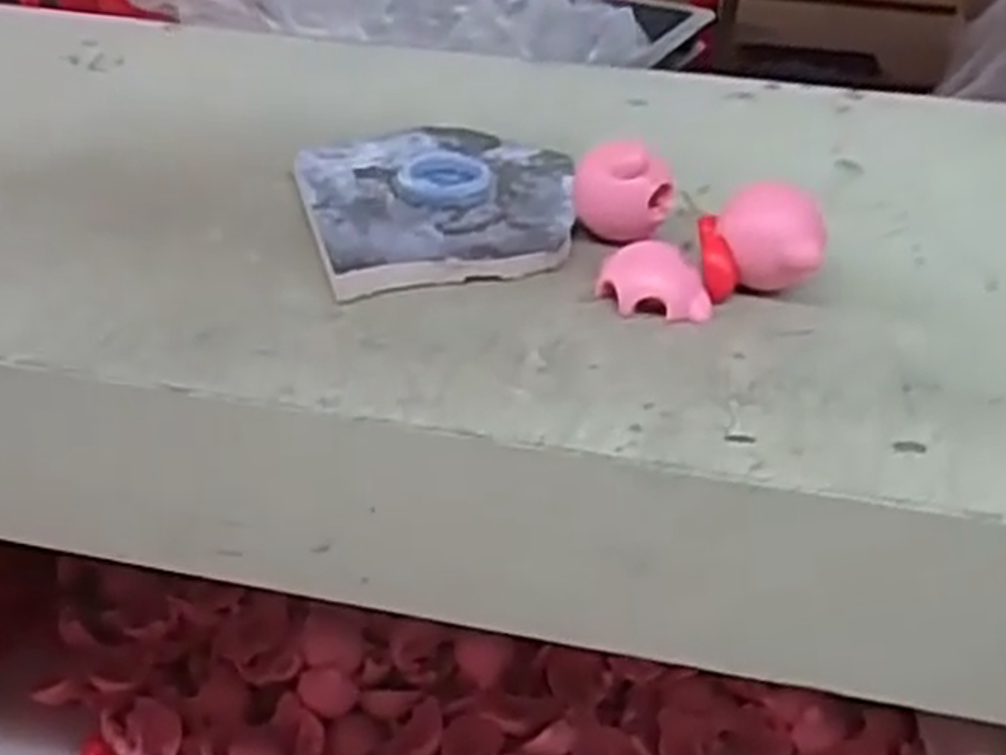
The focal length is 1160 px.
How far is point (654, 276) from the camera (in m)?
0.311
